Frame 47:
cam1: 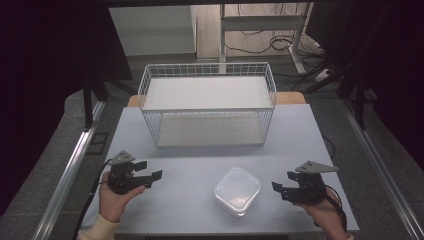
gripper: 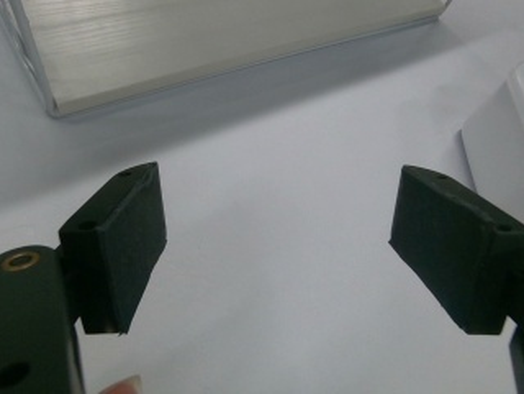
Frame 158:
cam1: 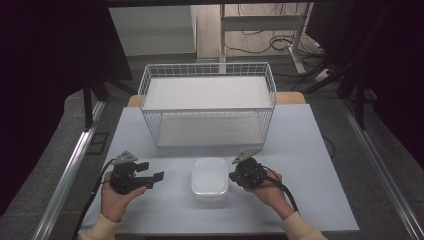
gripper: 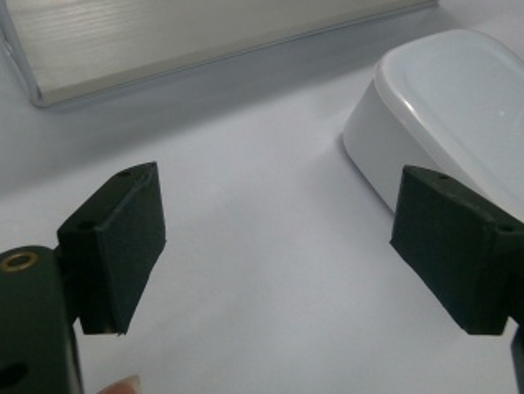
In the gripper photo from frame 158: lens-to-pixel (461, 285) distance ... 80 mm.
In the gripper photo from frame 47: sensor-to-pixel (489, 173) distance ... 256 mm.
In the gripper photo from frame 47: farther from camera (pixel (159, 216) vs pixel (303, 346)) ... Pixel (303, 346).
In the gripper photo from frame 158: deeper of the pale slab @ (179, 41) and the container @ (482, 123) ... The pale slab.
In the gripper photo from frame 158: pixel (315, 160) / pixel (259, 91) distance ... 64 mm.
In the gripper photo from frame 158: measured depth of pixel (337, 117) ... 255 mm.
